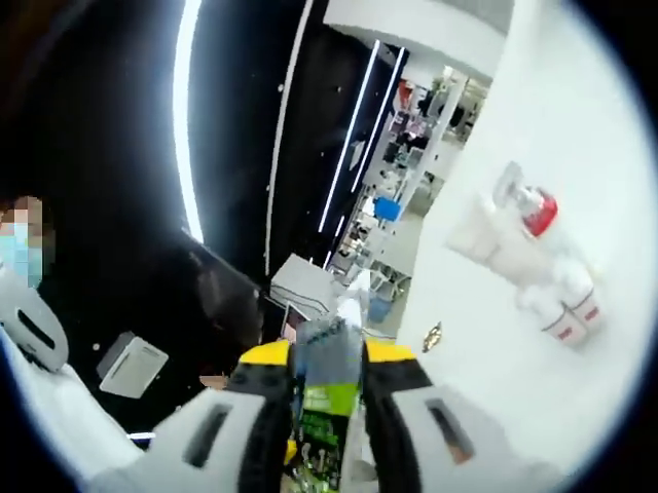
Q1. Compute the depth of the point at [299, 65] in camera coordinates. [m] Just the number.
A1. 2.06

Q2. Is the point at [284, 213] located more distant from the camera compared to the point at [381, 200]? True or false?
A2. true

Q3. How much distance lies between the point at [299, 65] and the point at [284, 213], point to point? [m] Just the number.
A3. 2.66

